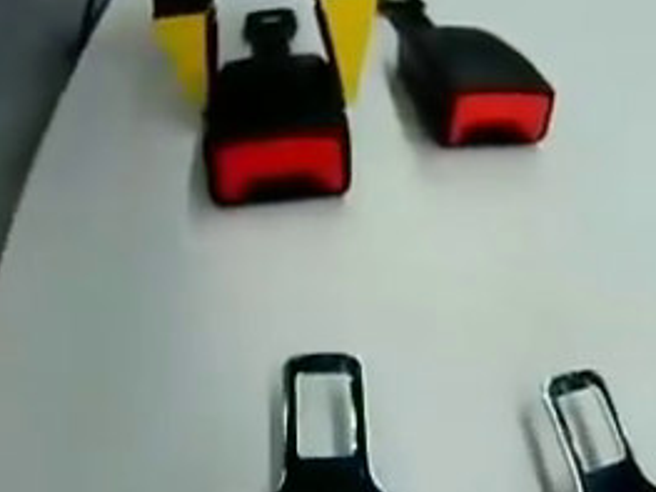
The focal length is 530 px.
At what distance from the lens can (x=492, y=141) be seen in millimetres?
219

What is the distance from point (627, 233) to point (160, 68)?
24.3 cm

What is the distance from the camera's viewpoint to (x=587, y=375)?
152 mm

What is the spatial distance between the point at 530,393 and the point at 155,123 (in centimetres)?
19.7

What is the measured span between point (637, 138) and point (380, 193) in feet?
0.505

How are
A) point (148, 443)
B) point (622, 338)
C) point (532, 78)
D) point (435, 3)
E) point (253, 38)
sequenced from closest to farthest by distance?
point (148, 443) < point (622, 338) < point (532, 78) < point (253, 38) < point (435, 3)

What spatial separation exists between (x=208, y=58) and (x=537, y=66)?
184mm

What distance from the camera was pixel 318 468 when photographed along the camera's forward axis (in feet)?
0.424

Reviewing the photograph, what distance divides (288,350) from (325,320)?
0.016 meters

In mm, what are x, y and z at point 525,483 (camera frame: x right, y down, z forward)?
(60, 68, 139)

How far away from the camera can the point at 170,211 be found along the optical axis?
20.2cm

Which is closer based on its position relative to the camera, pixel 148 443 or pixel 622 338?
pixel 148 443

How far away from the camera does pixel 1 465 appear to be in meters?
0.137

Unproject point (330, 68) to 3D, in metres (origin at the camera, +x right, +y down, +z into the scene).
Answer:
(0.001, -0.075, 0.214)

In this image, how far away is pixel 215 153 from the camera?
0.600 ft

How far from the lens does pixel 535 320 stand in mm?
174

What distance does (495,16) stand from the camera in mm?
318

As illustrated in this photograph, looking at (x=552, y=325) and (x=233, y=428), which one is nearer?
(x=233, y=428)

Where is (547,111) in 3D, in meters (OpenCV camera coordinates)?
(0.093, -0.061, 0.210)

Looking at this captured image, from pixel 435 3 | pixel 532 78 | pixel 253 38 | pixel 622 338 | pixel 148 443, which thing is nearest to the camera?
pixel 148 443

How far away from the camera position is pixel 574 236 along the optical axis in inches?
7.85

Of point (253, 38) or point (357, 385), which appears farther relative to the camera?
point (253, 38)

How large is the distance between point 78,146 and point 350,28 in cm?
13.4
